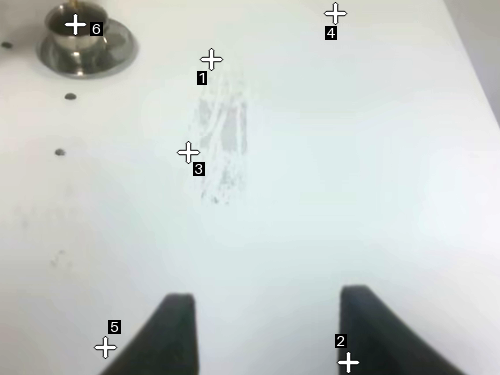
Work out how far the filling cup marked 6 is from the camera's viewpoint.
roughly 20.6 inches
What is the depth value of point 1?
roughly 21.6 inches
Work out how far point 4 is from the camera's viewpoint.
roughly 24.3 inches
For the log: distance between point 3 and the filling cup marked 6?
roughly 7.2 inches
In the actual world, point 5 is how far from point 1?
roughly 12.3 inches
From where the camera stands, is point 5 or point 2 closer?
point 2
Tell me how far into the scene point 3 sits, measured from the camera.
roughly 18.3 inches
